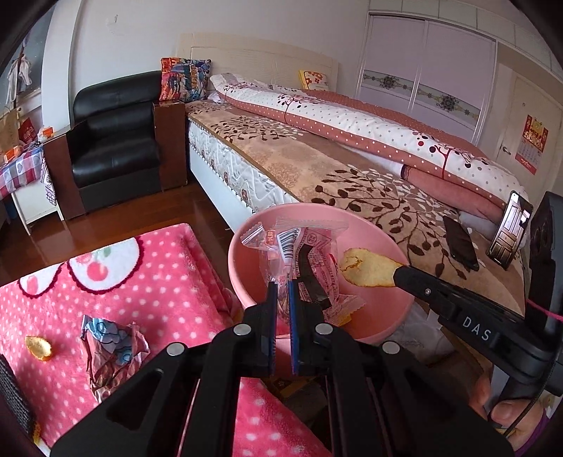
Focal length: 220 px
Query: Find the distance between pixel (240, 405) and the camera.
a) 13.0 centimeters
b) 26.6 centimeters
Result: a
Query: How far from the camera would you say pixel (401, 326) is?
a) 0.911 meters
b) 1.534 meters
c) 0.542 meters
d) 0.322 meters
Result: d
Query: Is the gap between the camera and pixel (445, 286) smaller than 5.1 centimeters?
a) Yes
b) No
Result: b
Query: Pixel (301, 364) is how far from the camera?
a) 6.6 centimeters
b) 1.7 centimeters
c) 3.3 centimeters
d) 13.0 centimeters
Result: a
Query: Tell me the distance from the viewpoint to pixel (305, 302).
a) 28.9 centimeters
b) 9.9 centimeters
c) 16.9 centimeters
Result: b
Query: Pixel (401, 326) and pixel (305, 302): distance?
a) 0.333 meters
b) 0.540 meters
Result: a
